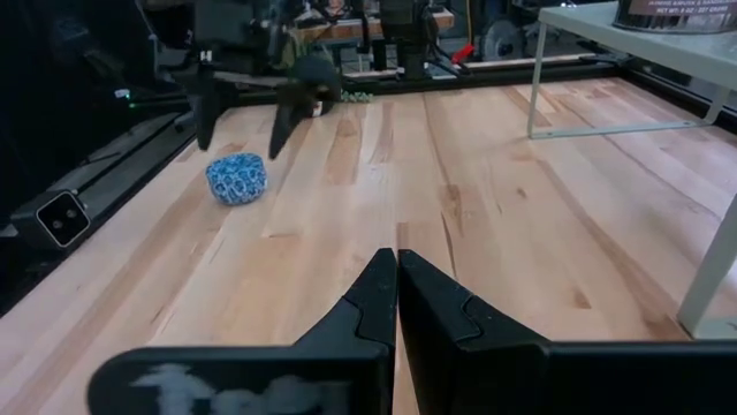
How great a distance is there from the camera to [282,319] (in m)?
0.267

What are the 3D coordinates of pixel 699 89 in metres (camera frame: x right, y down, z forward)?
(0.475, -0.167, 0.529)

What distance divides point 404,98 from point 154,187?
0.428 m

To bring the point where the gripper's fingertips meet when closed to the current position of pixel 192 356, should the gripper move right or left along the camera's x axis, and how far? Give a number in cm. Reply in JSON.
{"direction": "left", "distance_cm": 2.7}

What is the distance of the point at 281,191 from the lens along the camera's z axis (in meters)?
0.427

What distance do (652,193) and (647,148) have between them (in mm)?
112

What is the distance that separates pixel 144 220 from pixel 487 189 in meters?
0.367

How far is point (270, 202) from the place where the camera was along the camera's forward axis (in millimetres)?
409

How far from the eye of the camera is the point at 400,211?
372 millimetres

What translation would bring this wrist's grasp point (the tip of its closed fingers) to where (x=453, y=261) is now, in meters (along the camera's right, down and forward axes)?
(0.059, 0.026, 0.194)

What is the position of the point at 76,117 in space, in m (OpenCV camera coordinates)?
(-2.005, -0.615, 2.553)

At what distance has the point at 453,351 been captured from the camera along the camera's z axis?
0.062 m

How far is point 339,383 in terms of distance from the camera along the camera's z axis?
0.034 metres

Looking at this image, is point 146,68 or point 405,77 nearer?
point 405,77

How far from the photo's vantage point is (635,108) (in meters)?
0.537

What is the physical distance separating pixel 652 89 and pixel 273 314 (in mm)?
668

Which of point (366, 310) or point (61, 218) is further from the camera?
point (61, 218)

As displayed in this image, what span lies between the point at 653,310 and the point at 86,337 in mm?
395

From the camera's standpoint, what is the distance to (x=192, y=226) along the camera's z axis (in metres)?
0.382

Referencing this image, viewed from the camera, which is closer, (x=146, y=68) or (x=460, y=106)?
(x=460, y=106)

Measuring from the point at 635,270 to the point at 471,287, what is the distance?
0.123m

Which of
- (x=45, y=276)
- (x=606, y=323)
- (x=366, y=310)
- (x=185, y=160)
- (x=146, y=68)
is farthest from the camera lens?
(x=146, y=68)

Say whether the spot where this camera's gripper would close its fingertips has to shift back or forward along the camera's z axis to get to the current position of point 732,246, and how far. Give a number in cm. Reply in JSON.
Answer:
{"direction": "forward", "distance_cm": 8.6}

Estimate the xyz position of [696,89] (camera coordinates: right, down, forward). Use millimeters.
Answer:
(472, -167, 531)

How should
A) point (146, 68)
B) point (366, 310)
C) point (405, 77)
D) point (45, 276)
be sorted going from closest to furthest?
point (366, 310)
point (45, 276)
point (405, 77)
point (146, 68)

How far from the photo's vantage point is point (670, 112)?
51.7 centimetres

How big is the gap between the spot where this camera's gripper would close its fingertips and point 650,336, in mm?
213
